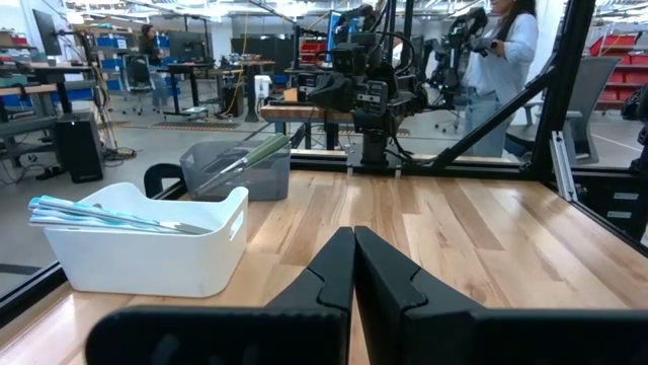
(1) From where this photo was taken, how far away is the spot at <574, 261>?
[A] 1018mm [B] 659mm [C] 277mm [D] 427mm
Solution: [D] 427mm
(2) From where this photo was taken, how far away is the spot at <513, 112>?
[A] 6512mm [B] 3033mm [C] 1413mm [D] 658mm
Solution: [D] 658mm
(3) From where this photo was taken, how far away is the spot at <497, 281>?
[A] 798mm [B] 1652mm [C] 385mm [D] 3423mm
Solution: [C] 385mm
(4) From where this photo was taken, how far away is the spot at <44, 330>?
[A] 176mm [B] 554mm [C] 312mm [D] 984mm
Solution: [C] 312mm
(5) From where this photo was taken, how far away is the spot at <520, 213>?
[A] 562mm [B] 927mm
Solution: [A] 562mm
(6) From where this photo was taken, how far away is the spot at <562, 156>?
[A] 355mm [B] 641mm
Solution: [B] 641mm
